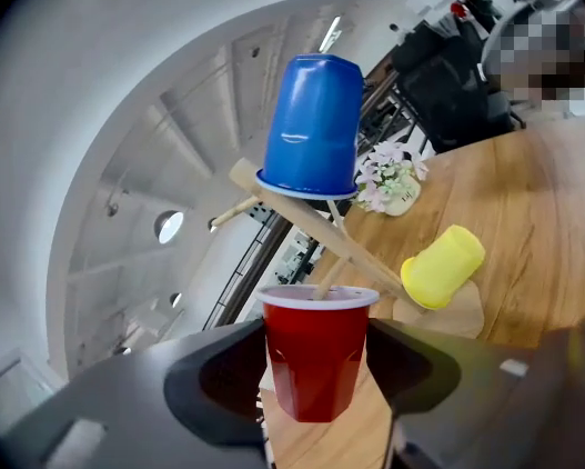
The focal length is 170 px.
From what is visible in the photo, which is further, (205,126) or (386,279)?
(205,126)

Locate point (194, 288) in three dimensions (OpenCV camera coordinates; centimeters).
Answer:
(-385.5, 205.5, 601.9)

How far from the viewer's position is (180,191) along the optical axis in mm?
4545

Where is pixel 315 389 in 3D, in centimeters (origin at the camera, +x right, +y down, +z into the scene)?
(0.9, 7.4, 6.1)

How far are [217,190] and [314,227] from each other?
22.442ft

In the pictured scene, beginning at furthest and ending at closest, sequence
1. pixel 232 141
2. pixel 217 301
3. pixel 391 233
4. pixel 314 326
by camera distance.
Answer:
1. pixel 217 301
2. pixel 232 141
3. pixel 391 233
4. pixel 314 326

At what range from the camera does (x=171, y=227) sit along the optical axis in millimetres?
2185

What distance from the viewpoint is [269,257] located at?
0.839 metres

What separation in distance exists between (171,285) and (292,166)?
24.610ft

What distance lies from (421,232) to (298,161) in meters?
0.370

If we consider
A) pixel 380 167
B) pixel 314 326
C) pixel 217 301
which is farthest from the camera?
pixel 217 301

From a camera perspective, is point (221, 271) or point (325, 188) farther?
point (221, 271)

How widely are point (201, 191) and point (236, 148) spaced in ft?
6.892

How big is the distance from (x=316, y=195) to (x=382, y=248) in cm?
39.4

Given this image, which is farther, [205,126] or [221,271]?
[221,271]

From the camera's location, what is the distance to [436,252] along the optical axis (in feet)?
0.434

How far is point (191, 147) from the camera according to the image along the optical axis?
3566 mm

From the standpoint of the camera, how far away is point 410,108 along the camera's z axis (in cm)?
96.2

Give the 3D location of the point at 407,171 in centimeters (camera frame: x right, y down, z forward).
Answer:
(25.9, -14.8, 31.6)

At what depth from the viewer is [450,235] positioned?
0.396 ft

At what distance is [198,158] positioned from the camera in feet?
13.664

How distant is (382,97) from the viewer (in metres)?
0.955

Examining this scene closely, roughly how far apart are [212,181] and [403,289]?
22.821 feet
